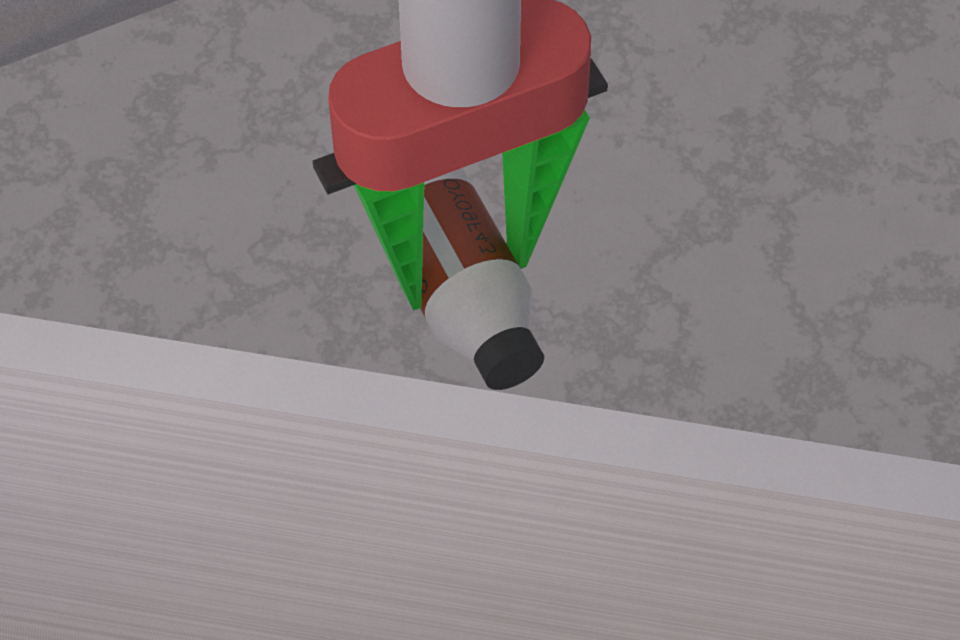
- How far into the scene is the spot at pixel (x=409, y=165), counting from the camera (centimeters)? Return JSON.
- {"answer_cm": 85.7}
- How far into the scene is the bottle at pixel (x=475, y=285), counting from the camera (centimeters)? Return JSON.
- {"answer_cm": 95.9}
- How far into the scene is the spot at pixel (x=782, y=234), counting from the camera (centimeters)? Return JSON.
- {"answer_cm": 202.8}
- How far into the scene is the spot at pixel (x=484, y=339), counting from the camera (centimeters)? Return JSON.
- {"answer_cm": 95.9}
